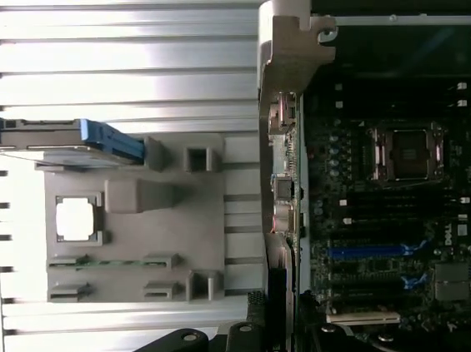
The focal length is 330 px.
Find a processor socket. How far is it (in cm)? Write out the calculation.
Location: (408, 149)
Endpoints: (375, 153), (442, 152)
Size in the image = sqrt((442 - 375)**2 + (153 - 152)**2) = 67 px
Actual size ~ 8.3 cm
Depth = focal length * actual size / size in the image = 330 * 8.3 / 67 = 40.9 cm
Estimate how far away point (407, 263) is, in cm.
40.3
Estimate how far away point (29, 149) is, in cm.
25.6
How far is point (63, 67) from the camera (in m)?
0.40
